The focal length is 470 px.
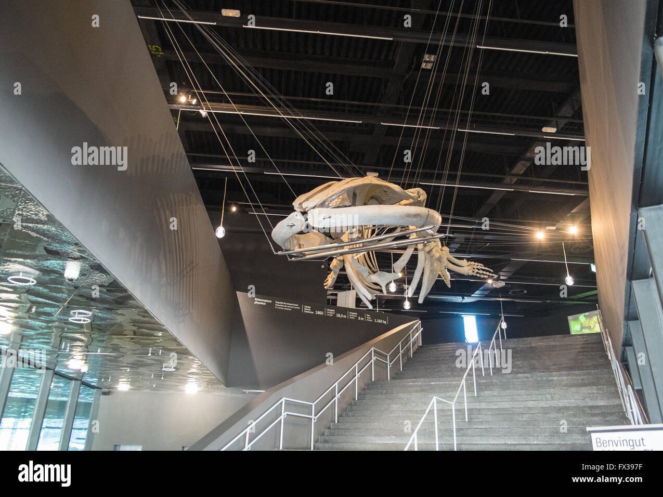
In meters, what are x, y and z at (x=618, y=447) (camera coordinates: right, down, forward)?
(1.62, 1.13, 2.64)

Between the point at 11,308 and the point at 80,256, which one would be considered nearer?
the point at 80,256

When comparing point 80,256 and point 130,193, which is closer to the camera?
point 80,256

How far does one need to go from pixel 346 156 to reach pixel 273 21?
4100mm

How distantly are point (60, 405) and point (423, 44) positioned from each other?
33.3 ft

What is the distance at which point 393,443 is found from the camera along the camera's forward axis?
6389 mm

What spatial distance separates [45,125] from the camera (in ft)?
9.48

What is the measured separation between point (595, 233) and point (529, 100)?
9.21ft

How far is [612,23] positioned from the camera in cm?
346

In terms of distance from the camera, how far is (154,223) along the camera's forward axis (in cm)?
515

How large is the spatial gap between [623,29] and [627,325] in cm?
495

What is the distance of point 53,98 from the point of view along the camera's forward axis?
2.96 meters

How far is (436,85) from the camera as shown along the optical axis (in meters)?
8.23

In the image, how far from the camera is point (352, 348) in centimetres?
1254

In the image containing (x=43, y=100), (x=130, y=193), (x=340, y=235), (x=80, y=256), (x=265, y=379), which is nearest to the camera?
(x=43, y=100)

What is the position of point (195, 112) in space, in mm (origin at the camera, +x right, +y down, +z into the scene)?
(-2673, -2686, 9157)

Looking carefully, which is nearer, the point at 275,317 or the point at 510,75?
the point at 510,75

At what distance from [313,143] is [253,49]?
2.65 meters

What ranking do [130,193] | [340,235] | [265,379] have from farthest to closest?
1. [265,379]
2. [340,235]
3. [130,193]

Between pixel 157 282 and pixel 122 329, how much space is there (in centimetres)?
109

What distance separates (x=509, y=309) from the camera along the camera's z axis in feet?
79.6

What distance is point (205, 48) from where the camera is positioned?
7491 millimetres

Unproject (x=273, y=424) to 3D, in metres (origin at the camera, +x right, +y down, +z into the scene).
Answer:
(-0.82, 2.46, 6.51)
